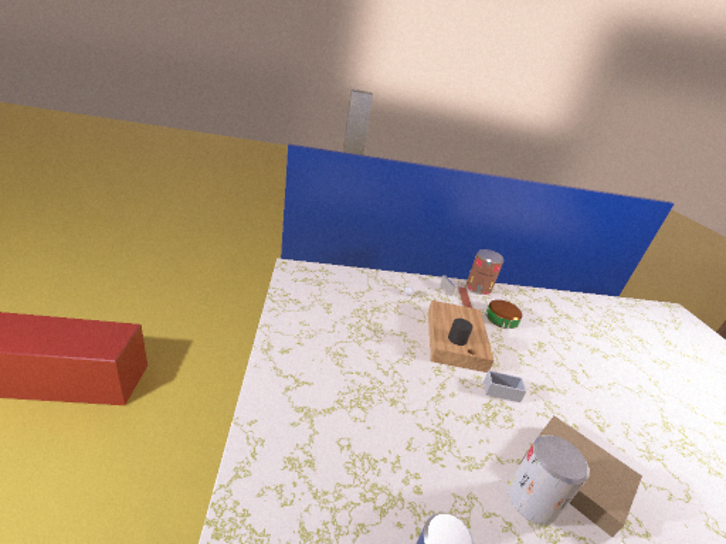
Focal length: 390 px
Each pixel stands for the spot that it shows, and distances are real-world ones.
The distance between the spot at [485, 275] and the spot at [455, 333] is 30.4 cm.
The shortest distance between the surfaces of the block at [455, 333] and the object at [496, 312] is 3.5 cm.
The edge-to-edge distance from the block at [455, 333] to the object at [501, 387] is 2.7 cm.
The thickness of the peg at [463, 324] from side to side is 4.2 cm.
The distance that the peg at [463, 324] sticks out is 4.1 cm.
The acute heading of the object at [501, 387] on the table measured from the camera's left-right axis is 8°.
